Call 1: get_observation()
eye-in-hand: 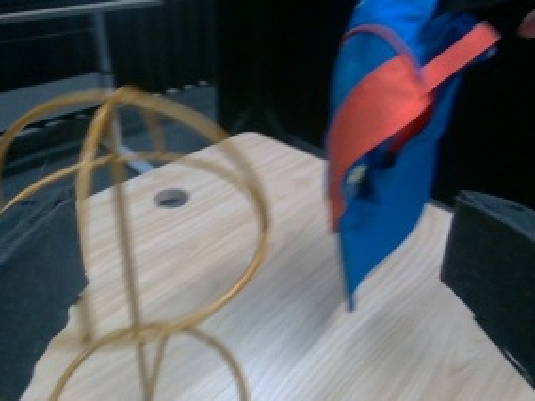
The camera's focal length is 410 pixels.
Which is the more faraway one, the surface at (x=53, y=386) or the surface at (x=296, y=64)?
surface at (x=296, y=64)

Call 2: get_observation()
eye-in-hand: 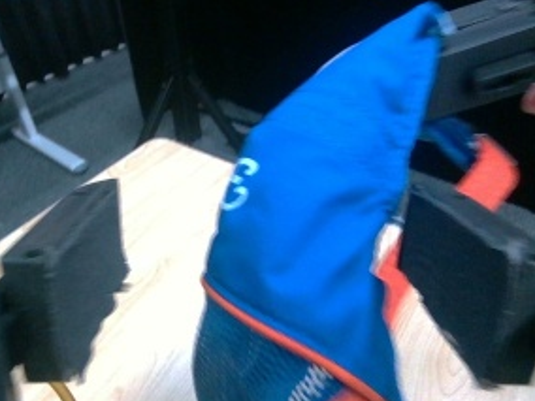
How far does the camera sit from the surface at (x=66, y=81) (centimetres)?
214.4

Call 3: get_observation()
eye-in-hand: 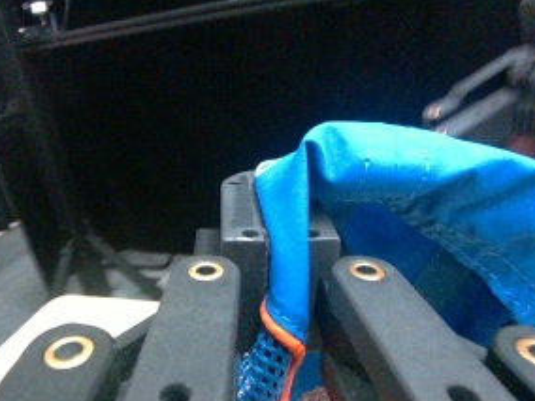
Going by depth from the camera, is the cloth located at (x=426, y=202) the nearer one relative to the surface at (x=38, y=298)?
Yes.

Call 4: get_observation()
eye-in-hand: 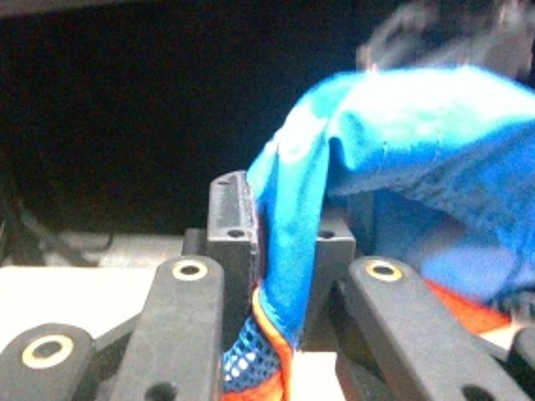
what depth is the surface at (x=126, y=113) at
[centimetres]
123.4

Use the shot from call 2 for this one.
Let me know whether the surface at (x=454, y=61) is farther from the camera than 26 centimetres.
No.

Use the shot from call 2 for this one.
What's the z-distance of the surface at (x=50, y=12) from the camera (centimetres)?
192.8

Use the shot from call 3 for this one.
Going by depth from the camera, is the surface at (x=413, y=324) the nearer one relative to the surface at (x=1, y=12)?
Yes.

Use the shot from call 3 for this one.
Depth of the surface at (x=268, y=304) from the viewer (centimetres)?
8.2

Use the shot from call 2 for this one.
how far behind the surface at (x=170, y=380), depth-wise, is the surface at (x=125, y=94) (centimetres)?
168.5

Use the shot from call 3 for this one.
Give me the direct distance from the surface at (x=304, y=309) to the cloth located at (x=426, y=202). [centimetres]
3.9

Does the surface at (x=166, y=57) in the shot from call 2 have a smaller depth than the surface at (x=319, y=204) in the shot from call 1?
No.

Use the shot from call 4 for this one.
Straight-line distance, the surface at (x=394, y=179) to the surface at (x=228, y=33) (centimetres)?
104.9

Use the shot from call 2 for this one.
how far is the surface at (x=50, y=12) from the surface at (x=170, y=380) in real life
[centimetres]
217.9

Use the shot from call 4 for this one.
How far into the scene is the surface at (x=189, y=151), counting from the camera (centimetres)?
125.4

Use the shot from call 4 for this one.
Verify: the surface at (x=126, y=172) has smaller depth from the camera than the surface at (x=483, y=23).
No.

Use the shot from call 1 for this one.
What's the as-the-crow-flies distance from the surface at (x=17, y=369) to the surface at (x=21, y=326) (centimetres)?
0.7

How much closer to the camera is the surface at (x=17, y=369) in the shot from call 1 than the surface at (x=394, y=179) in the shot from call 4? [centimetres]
2.4

